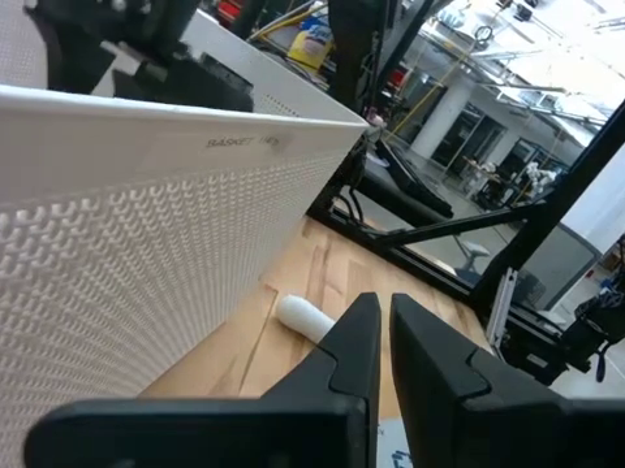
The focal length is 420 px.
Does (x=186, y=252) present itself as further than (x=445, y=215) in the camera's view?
No

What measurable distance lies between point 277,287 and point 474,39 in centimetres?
549.2

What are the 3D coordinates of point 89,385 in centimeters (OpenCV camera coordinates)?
(-9.8, 6.7, 19.2)

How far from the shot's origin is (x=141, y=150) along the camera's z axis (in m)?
0.106

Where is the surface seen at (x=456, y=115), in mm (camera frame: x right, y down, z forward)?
(1762, -1455, 5027)

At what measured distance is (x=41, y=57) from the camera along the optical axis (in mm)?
395

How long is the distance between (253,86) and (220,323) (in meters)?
0.210

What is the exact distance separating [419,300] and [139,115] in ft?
2.323

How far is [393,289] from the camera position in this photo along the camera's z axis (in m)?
0.727

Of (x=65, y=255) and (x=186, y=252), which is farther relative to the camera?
(x=186, y=252)

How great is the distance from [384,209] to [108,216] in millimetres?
971

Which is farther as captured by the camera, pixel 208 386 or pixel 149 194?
pixel 208 386

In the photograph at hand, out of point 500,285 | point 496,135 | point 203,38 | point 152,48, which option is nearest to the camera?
point 152,48

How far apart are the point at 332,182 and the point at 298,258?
22.6 cm

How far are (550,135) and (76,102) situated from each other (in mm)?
5771

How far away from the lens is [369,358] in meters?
0.069

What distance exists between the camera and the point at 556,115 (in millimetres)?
4858

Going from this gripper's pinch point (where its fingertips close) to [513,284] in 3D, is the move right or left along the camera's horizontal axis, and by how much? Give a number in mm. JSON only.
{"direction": "right", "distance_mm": 393}

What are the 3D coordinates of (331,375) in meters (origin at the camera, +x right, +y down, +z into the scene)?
(0.003, 0.022, 0.064)

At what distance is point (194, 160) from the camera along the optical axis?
0.431 ft

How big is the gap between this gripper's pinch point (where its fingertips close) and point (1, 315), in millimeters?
95

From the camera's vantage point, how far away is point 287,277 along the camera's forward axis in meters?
0.565

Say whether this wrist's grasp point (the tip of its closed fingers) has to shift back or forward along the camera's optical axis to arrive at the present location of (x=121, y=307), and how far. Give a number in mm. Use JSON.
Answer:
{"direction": "forward", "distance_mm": 61}

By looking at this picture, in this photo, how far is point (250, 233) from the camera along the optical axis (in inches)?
9.81

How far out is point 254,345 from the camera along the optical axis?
0.408 metres

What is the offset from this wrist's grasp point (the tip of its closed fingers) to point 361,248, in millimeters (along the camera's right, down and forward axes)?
(77, 9, 708)

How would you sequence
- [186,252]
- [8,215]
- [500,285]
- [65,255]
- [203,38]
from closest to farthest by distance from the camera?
1. [8,215]
2. [65,255]
3. [186,252]
4. [203,38]
5. [500,285]
